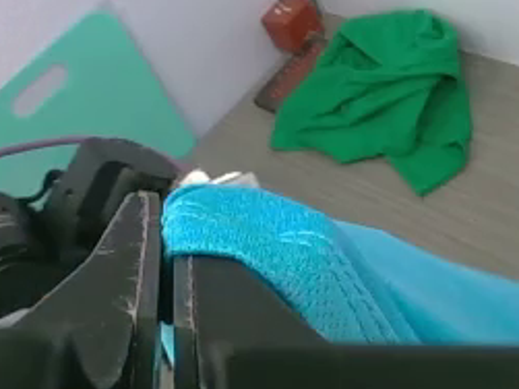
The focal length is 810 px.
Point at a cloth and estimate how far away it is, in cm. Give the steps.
Position in the image: (383, 92)
Opposite edges: (315, 68), (468, 117)
Apparent size = sqrt((468 - 315)^2 + (117 - 68)^2) = 161 px
Physical size ≈ 19.6 cm
Depth = focal length * physical size / apparent size = 810 * 19.6 / 161 = 98.6 cm
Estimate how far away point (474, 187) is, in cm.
85.3
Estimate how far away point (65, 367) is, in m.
0.042
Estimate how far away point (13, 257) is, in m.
0.513
